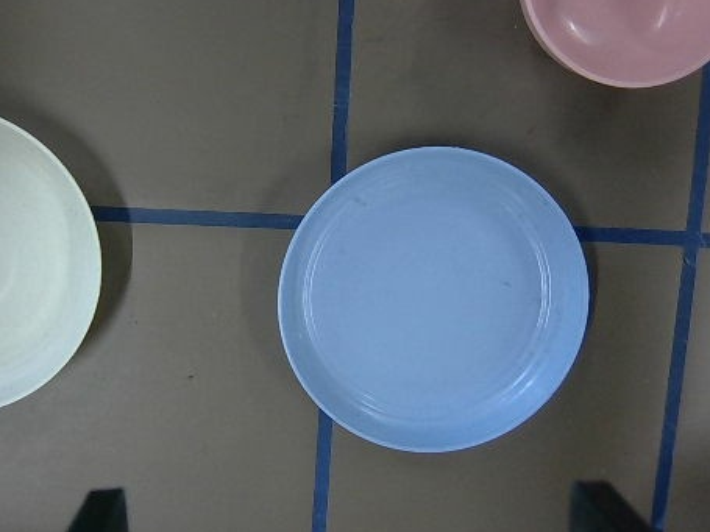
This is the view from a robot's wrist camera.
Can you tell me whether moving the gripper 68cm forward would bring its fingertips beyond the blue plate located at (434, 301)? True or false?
True
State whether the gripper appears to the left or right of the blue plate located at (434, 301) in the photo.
Left
